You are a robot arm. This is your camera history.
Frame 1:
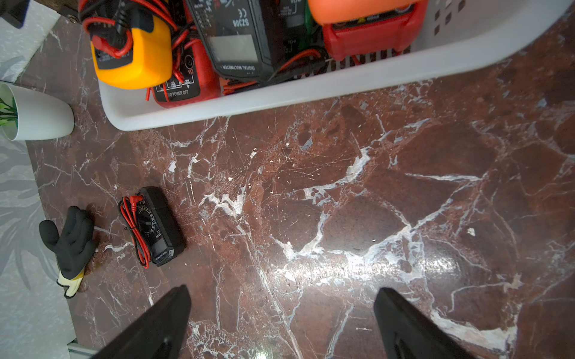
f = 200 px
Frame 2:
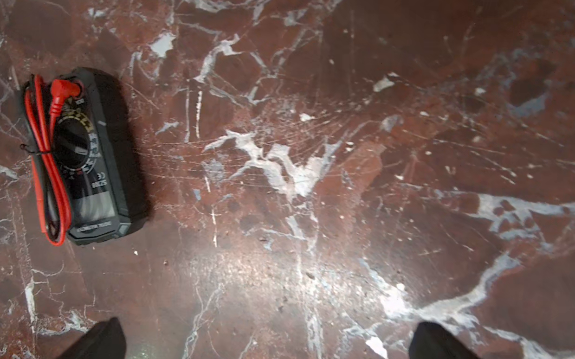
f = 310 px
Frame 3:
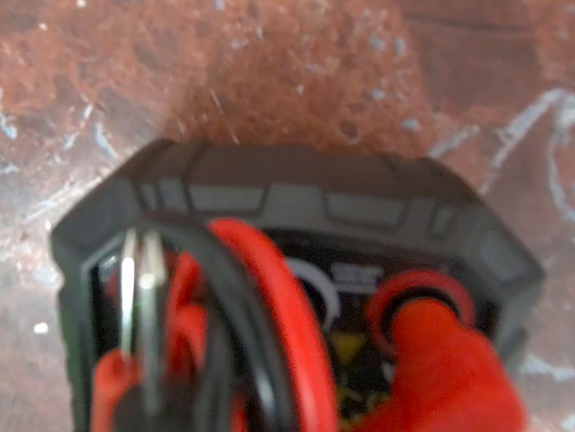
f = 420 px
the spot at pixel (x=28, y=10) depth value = 7.4 cm.
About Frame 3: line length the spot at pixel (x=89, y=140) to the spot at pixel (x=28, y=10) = 2.5 cm.
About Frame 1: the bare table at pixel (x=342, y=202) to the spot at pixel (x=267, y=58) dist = 15.8 cm.
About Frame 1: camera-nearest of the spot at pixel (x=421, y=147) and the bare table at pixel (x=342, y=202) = The spot at pixel (x=421, y=147).
